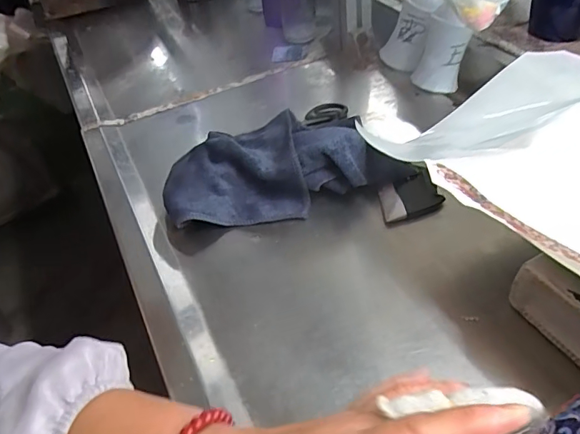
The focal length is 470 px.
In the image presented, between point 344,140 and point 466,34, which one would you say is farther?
point 466,34

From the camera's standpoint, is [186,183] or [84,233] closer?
[186,183]

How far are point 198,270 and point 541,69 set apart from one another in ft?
1.43

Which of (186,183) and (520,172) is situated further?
(186,183)

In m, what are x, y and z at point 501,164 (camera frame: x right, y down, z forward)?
(0.168, -0.042, 0.374)

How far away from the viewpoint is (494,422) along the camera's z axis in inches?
7.35

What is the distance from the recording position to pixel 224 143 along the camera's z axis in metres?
0.46

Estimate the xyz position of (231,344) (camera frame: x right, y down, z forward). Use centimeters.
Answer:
(-4.4, 9.7, 35.9)

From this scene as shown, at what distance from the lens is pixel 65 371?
10.43 inches

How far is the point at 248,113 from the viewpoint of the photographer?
0.63 meters

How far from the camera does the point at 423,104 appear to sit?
1.931 ft

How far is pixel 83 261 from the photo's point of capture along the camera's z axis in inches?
63.11

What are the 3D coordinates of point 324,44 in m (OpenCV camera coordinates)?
(0.054, -0.267, 0.726)

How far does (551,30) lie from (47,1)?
91.1 centimetres

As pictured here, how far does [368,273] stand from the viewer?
0.40 metres

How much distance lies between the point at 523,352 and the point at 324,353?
0.14 meters

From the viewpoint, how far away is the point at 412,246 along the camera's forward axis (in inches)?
16.53

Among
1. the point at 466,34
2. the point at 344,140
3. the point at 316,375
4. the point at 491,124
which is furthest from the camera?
the point at 466,34

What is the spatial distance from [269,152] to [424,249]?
0.587 feet

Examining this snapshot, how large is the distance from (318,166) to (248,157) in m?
0.07

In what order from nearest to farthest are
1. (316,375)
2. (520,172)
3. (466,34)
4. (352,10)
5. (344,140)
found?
(316,375)
(520,172)
(344,140)
(466,34)
(352,10)

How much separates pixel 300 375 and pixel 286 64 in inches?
19.54

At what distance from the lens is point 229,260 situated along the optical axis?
42.9cm
